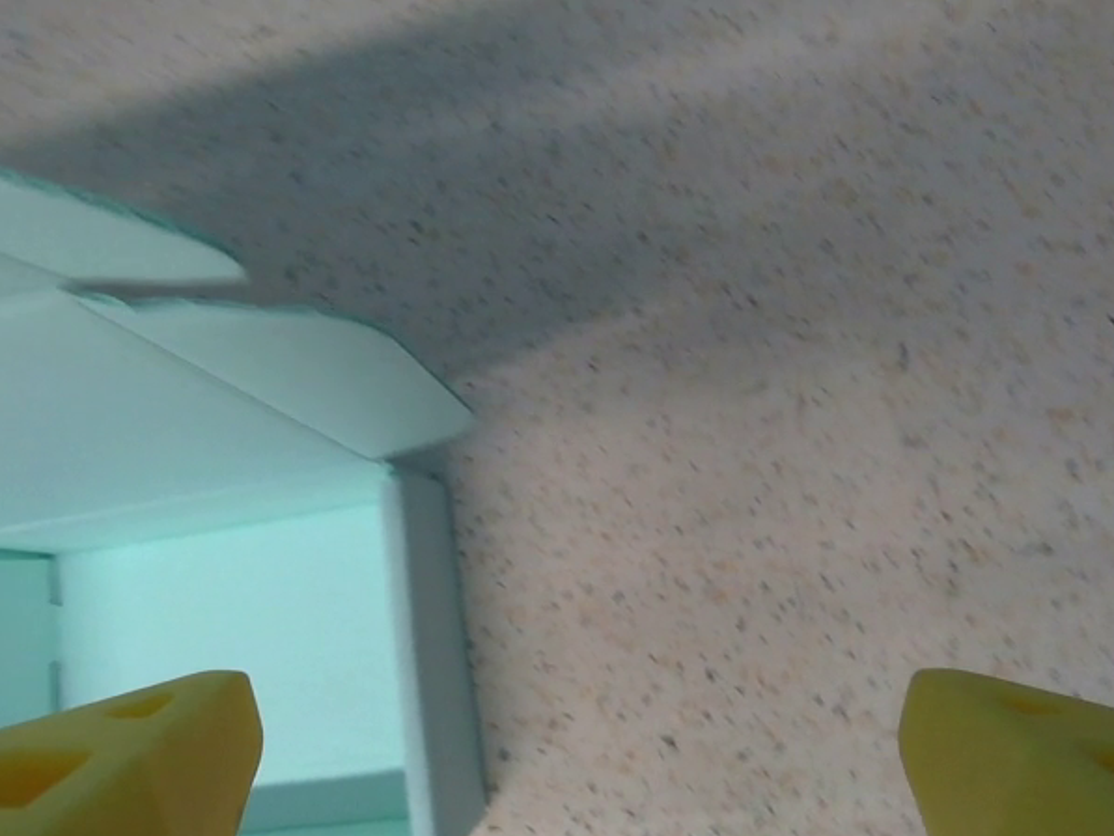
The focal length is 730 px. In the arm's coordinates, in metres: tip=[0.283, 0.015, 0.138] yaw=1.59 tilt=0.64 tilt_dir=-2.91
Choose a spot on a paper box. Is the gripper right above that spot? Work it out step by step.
Paper box: pixel (193, 502)
Going straight down, the gripper lands at: (645, 620)
Error right in the image ≈ -0.124 m
Error up in the image ≈ 0.035 m
Image right, in the arm's axes = (cos(yaw), sin(yaw)) = (cos(1.59), sin(1.59)) = (-0.019, 1.000)
Image up, in the arm's axes = (-sin(yaw), cos(yaw)) = (-1.000, -0.019)
Move = error right × image right + error up × image up = -0.124 × (-0.019, 1.000) + 0.035 × (-1.000, -0.019) = (-0.033, -0.125) m
Goal = tip + move = (0.283, 0.015) + (-0.033, -0.125) = (0.250, -0.110) m
Distance to move = √((-0.033)² + (-0.125)²) = 0.129 m
Lined up (within 0.02 m)? 0.129 ≥ 0.02, so no
